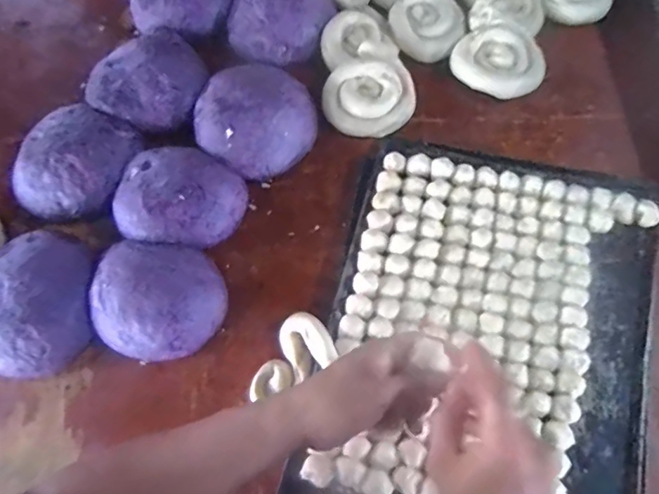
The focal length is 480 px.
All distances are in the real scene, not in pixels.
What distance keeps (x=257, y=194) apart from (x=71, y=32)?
0.458 m

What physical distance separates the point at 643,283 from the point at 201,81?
0.618 meters

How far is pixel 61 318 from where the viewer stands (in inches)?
22.09

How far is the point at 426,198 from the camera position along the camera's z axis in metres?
0.572

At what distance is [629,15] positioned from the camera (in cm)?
65.0

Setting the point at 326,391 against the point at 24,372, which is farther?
the point at 24,372

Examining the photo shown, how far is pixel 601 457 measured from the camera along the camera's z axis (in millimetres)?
474

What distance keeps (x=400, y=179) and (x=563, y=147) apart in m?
0.225

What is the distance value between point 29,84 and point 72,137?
11.17 inches

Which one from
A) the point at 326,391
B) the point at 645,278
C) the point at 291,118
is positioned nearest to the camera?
the point at 326,391

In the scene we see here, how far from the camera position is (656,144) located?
0.611 m

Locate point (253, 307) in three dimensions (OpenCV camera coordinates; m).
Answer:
(-0.092, 0.074, 0.586)

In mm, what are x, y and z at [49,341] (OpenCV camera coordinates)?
(-320, 108, 552)

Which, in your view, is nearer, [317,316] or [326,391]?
[326,391]

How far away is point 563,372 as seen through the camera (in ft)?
1.602

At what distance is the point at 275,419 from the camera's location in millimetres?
353

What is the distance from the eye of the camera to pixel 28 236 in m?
0.607

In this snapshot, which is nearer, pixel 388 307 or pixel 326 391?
pixel 326 391

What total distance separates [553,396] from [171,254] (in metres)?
0.440

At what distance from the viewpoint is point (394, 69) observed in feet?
2.134

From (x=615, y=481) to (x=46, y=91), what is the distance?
972 millimetres

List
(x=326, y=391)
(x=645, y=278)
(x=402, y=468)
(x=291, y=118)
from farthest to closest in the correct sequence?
(x=291, y=118) > (x=645, y=278) > (x=402, y=468) > (x=326, y=391)

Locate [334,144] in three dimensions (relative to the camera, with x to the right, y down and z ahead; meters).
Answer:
(0.006, -0.138, 0.651)
